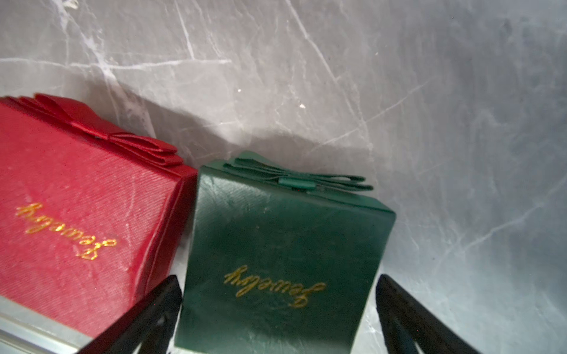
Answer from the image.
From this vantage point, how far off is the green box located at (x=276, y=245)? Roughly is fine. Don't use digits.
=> Eight centimetres.
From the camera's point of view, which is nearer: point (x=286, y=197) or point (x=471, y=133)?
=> Point (x=286, y=197).
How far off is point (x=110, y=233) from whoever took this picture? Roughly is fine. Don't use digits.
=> Nine centimetres.
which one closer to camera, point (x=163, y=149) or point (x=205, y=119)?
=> Point (x=163, y=149).
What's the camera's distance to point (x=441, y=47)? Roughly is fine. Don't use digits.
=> Eleven centimetres.
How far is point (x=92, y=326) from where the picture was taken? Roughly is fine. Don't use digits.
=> Nine centimetres.
